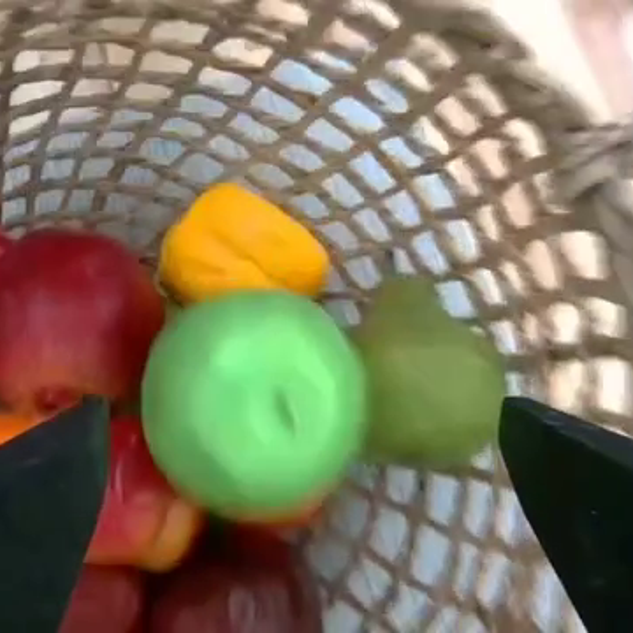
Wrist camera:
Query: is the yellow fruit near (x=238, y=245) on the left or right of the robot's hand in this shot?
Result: left
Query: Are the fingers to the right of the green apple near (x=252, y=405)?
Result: yes
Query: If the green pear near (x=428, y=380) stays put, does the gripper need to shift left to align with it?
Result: no
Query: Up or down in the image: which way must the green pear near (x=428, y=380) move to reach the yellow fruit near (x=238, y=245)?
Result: up
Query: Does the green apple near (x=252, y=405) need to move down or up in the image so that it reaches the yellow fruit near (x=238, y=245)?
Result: up
